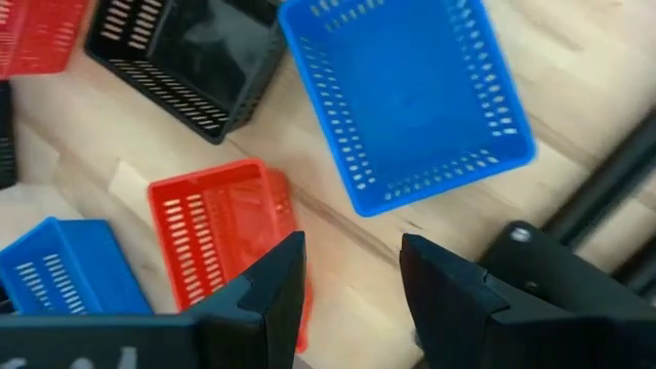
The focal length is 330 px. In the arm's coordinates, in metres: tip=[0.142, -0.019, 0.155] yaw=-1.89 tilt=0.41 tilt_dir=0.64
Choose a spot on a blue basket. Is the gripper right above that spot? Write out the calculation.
Blue basket: at (406, 77)
Where the gripper would land: (404, 194)
Offset right in the image ~ -0.006 m
Offset up in the image ~ 0.085 m
Image right, in the arm's axes = (cos(yaw), sin(yaw)) = (cos(-1.89), sin(-1.89)) = (-0.314, -0.949)
Image up, in the arm's axes = (-sin(yaw), cos(yaw)) = (0.949, -0.314)
Move = offset right * image right + offset up * image up = -0.006 * (-0.314, -0.949) + 0.085 * (0.949, -0.314) = (0.083, -0.021) m
New position = tip + move = (0.142, -0.019) + (0.083, -0.021) = (0.225, -0.040) m
Length of the move = sqrt(0.083**2 + (-0.021)**2) = 0.086 m
Lined up (within 0.02 m)? 0.086 >= 0.02, so no
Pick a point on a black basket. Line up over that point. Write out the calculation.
Black basket: at (195, 50)
Where the gripper would land: (404, 194)
Offset right in the image ~ -0.201 m
Offset up in the image ~ 0.121 m
Image right, in the arm's axes = (cos(yaw), sin(yaw)) = (cos(-1.89), sin(-1.89)) = (-0.314, -0.949)
Image up, in the arm's axes = (-sin(yaw), cos(yaw)) = (0.949, -0.314)
Move = offset right * image right + offset up * image up = -0.201 * (-0.314, -0.949) + 0.121 * (0.949, -0.314) = (0.178, 0.153) m
New position = tip + move = (0.142, -0.019) + (0.178, 0.153) = (0.320, 0.134) m
Length of the move = sqrt(0.178**2 + 0.153**2) = 0.235 m
Already lined up (within 0.02 m)? 0.235 >= 0.02, so no
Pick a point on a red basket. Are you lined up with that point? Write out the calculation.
Red basket: at (221, 206)
Where the gripper would land: (404, 194)
Offset right in the image ~ -0.180 m
Offset up in the image ~ -0.027 m
Image right, in the arm's axes = (cos(yaw), sin(yaw)) = (cos(-1.89), sin(-1.89)) = (-0.314, -0.949)
Image up, in the arm's axes = (-sin(yaw), cos(yaw)) = (0.949, -0.314)
Move = offset right * image right + offset up * image up = -0.180 * (-0.314, -0.949) + (-0.027) * (0.949, -0.314) = (0.031, 0.179) m
New position = tip + move = (0.142, -0.019) + (0.031, 0.179) = (0.173, 0.160) m
Length of the move = sqrt(0.031**2 + 0.179**2) = 0.182 m
Lined up (within 0.02 m)? 0.182 >= 0.02, so no
